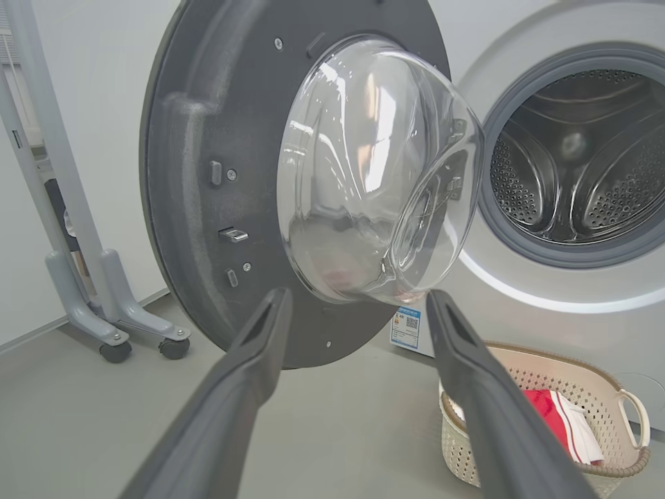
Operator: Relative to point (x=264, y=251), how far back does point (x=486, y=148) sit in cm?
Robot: Roughly 24.5 cm
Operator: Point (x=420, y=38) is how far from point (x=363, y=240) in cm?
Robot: Roughly 25.6 cm
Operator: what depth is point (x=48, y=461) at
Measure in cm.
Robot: Roughly 54.2 cm
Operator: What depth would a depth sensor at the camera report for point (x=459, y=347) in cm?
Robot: Roughly 7.7 cm
